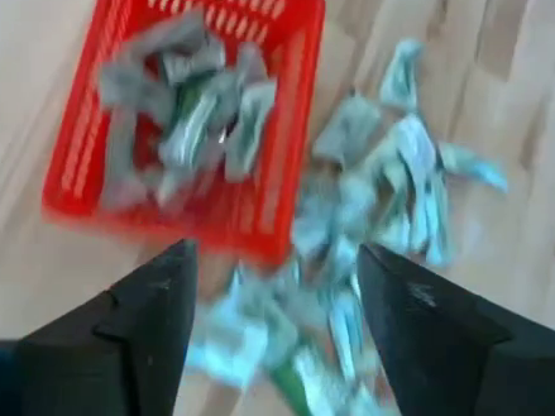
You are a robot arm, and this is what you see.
In the hand cam, gripper up or down to aim squarely at the red basket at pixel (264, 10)? In the gripper's camera frame, the direction toward the red basket is up.
how far forward along the approach axis is the red basket relative to the finger tips
Round it. The gripper's remaining advance to be level with the red basket is 17 centimetres.
